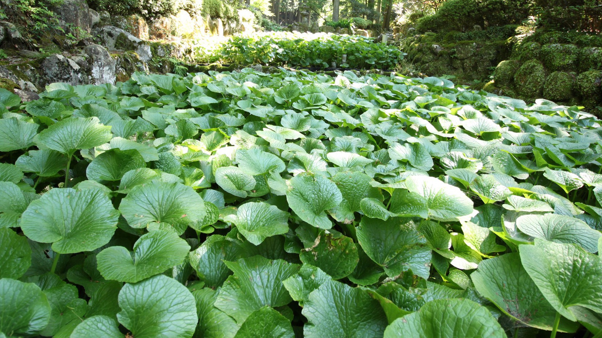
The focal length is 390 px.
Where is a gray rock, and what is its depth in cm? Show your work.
Position in the image: (124, 42)
Endpoints: (97, 31), (150, 53)
Apparent size = sqrt((150 - 97)^2 + (53 - 31)^2) = 57 px
Actual size: about 52.9 cm
Depth = focal length * actual size / apparent size = 390 * 52.9 / 57 = 361.9 cm
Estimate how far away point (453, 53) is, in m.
4.368
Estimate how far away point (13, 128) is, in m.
1.364
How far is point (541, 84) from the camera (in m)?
3.349
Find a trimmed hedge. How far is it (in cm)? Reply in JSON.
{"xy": [480, 11], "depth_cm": 490.8}
